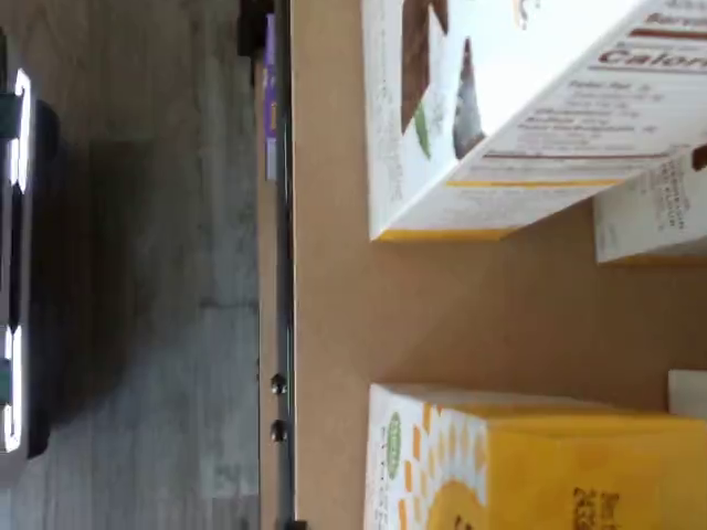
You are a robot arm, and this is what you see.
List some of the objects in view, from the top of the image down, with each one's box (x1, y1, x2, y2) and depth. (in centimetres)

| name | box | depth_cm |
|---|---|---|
| white cardboard box | [362, 0, 707, 240] | 13.0 |
| purple box | [263, 14, 277, 180] | 72.6 |
| white cardboard box | [594, 146, 707, 264] | 22.8 |
| yellow cardboard box | [365, 385, 707, 530] | 14.8 |

